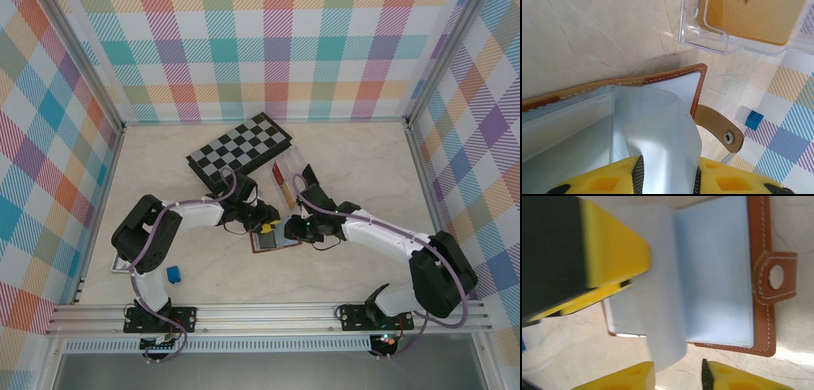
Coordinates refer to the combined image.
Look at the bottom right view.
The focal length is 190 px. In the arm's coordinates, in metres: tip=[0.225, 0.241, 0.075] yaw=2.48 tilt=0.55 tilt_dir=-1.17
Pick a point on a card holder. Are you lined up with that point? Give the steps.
Card holder: at (717, 269)
Where the gripper would land: (712, 335)
Offset right in the image ≈ 0.002 m
Offset up in the image ≈ 0.046 m
Image right, in the arm's axes = (cos(yaw), sin(yaw)) = (cos(2.48), sin(2.48)) = (-0.789, 0.614)
Image up, in the arm's axes = (-sin(yaw), cos(yaw)) = (-0.614, -0.789)
Move = offset right × image right + offset up × image up = 0.002 × (-0.789, 0.614) + 0.046 × (-0.614, -0.789) = (-0.030, -0.035) m
Goal = tip + move = (0.225, 0.241) + (-0.030, -0.035) = (0.195, 0.206) m
Distance to move = √((-0.030)² + (-0.035)²) = 0.046 m
Lined up (within 0.02 m)? 0.046 ≥ 0.02, so no
